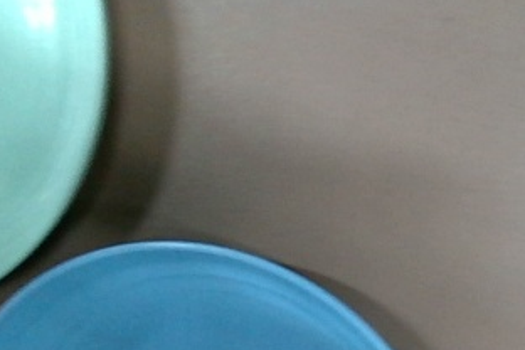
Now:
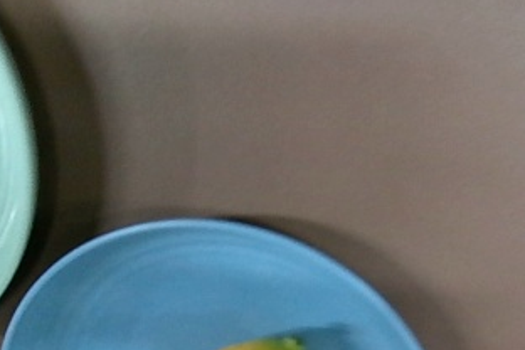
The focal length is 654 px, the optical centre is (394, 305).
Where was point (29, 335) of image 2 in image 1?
[15, 329]
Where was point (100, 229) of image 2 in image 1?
[135, 236]
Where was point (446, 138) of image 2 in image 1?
out of view
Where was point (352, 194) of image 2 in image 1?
[412, 274]
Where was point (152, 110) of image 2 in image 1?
[230, 132]
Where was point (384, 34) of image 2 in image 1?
[493, 121]
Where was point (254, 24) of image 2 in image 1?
[364, 77]
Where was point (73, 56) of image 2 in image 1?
[168, 58]
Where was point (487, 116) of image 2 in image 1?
out of view
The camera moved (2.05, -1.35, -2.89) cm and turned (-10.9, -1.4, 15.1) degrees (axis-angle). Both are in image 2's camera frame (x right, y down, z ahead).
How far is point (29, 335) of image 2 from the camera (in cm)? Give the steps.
Match in image 1: (15, 329)
Lens distortion: small
Corrected for the turn = (15, 329) rotated by (10.9, 1.4, -15.1) degrees = (40, 301)
Parallax in y = 301 − 335 = -34 px
Pixels from centre = 301 − 305 = -4 px
Depth = (focal length × move down − pixels from centre × move ahead) ÷ parallax = (654 × (-1.35) − (-4) × (-2.89)) ÷ (-34) = (-882.9 − 11.56) ÷ (-34) = -894.46 ÷ (-34) = 26.3 cm
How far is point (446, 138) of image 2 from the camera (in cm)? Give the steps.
Match in image 1: out of view, so can't triangulate
Estimated depth ≈ 25.3 cm
